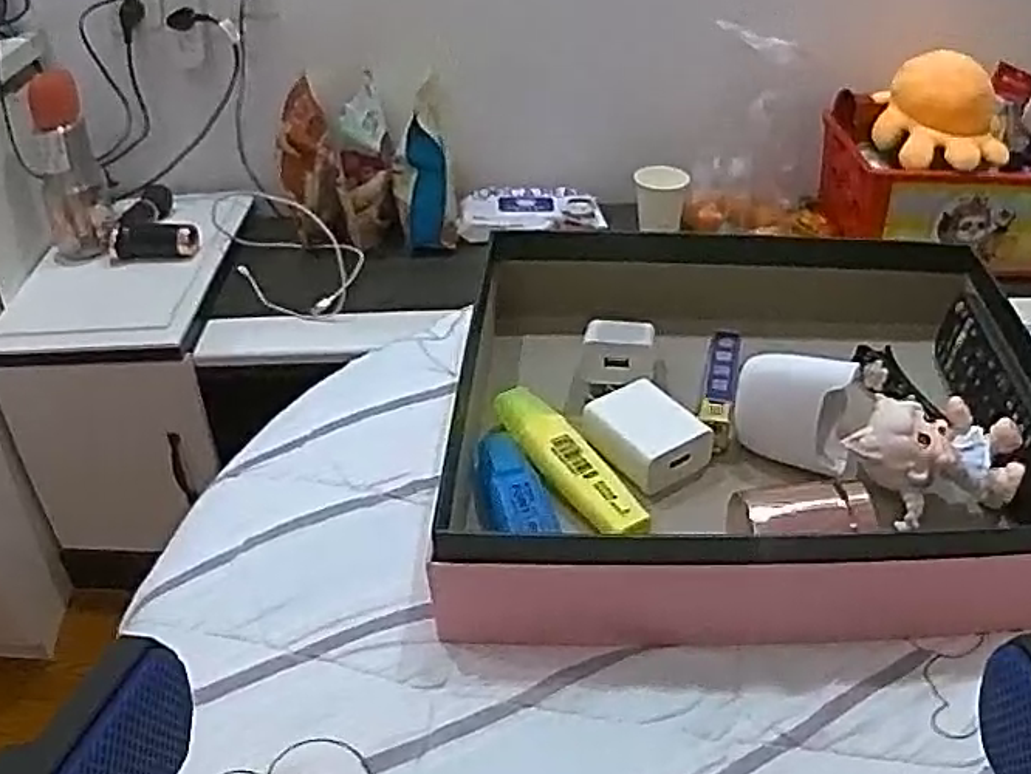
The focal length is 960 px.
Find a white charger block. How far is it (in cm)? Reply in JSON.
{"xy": [646, 434], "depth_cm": 43.7}
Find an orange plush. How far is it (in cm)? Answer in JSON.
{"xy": [938, 106], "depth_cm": 115.4}
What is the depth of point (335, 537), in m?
0.41
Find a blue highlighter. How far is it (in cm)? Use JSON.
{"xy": [517, 505], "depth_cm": 41.2}
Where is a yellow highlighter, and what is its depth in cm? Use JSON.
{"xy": [534, 420], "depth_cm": 45.5}
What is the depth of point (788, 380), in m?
0.43
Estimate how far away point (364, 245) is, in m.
1.27
